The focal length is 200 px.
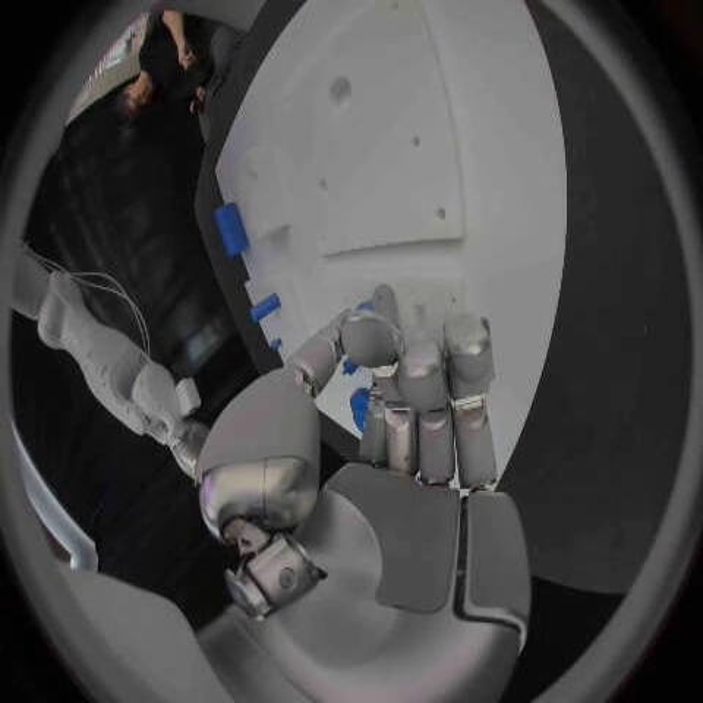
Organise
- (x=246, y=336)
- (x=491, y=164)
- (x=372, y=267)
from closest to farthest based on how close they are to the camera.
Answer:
(x=491, y=164) < (x=372, y=267) < (x=246, y=336)

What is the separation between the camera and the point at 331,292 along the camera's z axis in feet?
0.560

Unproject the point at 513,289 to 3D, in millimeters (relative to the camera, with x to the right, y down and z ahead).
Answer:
(83, -27, 85)

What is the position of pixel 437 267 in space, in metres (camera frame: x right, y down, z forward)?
(0.047, -0.040, 0.109)

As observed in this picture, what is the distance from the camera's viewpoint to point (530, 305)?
8.2 centimetres

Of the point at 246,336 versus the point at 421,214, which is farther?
the point at 246,336

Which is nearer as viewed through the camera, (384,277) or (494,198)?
(494,198)

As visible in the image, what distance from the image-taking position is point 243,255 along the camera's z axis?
27.5 centimetres

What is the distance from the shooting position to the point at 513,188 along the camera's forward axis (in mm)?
65

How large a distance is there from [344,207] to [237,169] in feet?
0.602

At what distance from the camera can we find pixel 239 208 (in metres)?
0.218

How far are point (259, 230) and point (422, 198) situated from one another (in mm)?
159

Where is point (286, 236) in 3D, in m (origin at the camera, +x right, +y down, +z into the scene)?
(-0.072, -0.094, 0.183)

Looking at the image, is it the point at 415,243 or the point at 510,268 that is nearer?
the point at 510,268

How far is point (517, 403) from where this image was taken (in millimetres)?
108

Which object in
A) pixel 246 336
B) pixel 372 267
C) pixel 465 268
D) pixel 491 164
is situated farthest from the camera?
pixel 246 336

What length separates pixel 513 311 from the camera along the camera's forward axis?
90 millimetres

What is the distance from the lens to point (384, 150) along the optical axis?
0.286 ft

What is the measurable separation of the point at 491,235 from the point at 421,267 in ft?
0.148

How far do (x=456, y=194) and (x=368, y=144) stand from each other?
5.5 cm

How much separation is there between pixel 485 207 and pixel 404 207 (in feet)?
0.141

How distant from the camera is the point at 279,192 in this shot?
159 millimetres

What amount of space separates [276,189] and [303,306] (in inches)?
4.12
